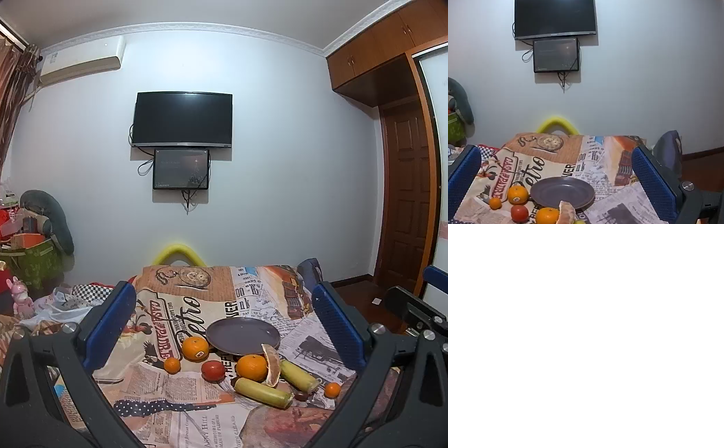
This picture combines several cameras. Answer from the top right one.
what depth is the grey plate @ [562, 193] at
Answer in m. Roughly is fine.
0.5 m

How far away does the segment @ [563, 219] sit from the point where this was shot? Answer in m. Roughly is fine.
0.4 m

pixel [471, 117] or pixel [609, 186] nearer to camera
pixel [609, 186]

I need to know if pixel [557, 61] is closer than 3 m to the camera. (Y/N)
Y

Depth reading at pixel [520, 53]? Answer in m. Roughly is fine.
1.5 m

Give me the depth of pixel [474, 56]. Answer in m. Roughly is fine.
1.5 m

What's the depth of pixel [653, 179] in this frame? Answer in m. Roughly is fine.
0.1 m

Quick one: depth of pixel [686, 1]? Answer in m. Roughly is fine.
1.4 m

